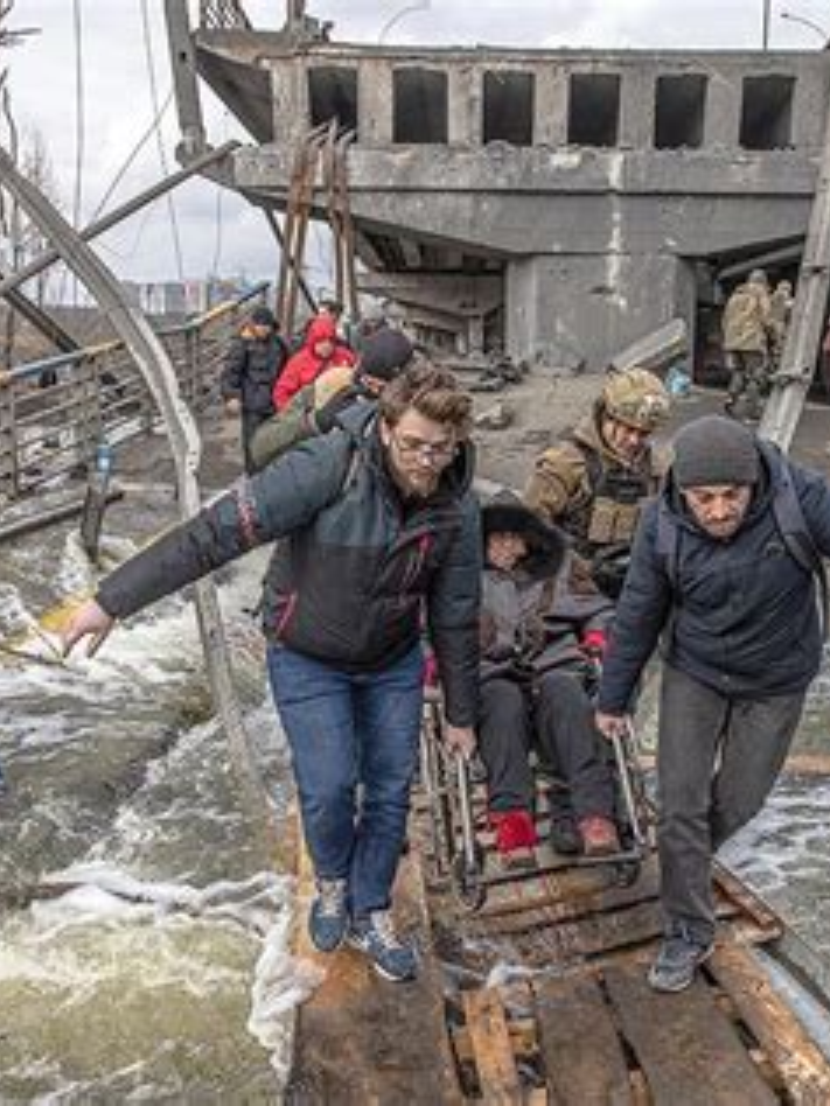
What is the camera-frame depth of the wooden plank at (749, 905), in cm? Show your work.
Edges: (715, 865), (777, 939)
Actual size across the view ≈ 32.8 cm
Size in the image = √((777 - 715)² + (939 - 865)²) = 97 px
Focal length ≈ 1160 px
Distance from the camera = focal length × actual size / size in the image = 1160 × 32.8 / 97 = 392.2 cm
